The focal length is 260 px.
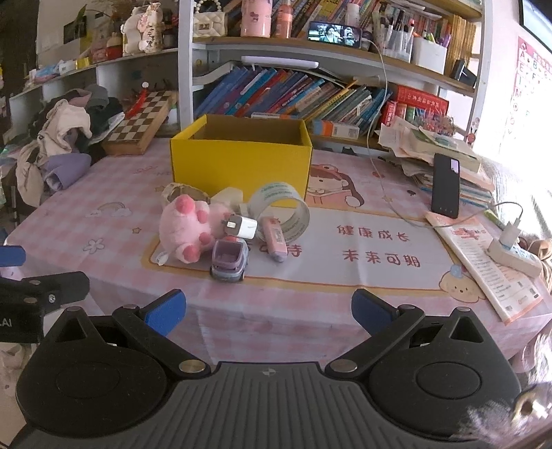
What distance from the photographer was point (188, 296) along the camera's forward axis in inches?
11.41

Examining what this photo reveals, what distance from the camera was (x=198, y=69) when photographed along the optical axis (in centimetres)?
75.6

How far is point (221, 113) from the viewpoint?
790 millimetres

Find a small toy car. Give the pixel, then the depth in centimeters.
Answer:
[229,261], 30.1 centimeters

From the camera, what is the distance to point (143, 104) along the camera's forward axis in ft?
2.293

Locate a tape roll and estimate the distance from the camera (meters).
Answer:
(283, 211), 0.449 meters

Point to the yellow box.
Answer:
(241,162)

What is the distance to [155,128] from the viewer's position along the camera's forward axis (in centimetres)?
67.9

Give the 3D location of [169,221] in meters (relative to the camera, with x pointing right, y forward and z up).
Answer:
(-0.123, 0.304, 0.011)

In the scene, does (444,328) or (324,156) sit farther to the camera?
(324,156)

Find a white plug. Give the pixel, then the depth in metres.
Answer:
(241, 226), 0.311 metres

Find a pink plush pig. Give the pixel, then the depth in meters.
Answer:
(187, 228), 0.302 meters

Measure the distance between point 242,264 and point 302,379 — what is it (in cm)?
25.9

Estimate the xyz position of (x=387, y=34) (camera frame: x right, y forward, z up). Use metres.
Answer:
(0.332, 0.504, 0.545)

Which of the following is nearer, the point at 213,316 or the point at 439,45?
the point at 213,316

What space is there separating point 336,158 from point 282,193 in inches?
16.66

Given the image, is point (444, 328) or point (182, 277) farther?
point (182, 277)

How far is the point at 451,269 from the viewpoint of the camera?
0.348 meters

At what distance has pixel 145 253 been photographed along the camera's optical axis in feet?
1.117

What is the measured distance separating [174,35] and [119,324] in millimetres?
934

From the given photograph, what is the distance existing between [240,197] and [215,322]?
20.9cm

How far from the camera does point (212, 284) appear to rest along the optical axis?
0.308 m
